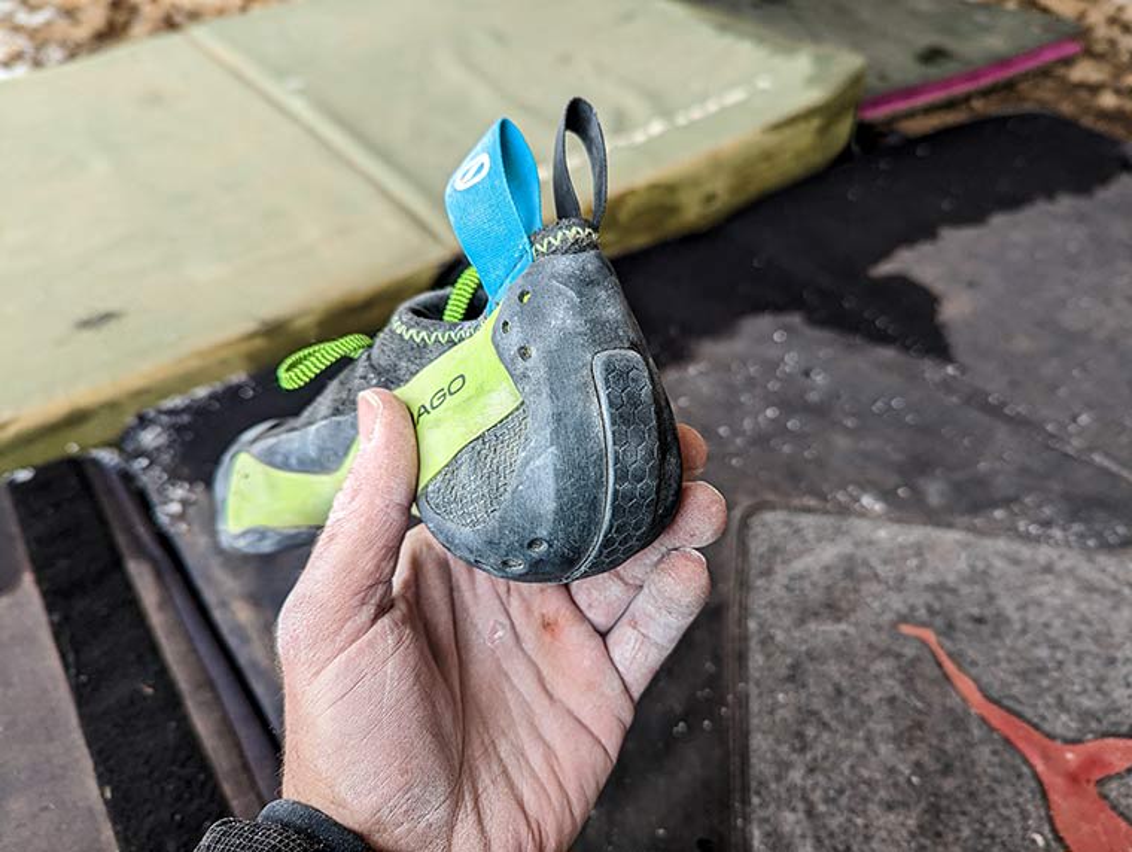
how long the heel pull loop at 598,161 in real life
About 4.2 cm.
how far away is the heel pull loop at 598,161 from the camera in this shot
Roughly 52.3 cm.
